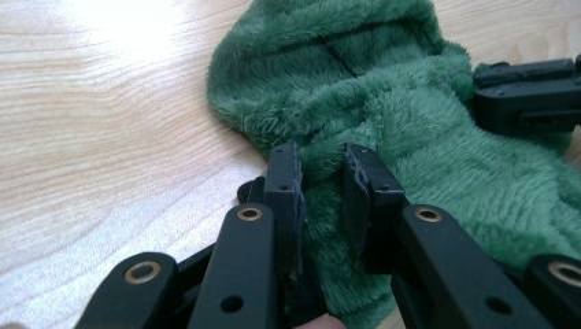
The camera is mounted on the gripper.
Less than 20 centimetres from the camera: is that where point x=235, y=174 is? Yes.
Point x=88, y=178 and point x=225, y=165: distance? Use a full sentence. Point x=225, y=165 lies at a distance from point x=88, y=178 of about 4.5 centimetres.
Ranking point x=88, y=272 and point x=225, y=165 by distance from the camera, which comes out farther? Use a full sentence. Comparing how far point x=88, y=272 and point x=225, y=165 are from the camera, the farther is point x=225, y=165.
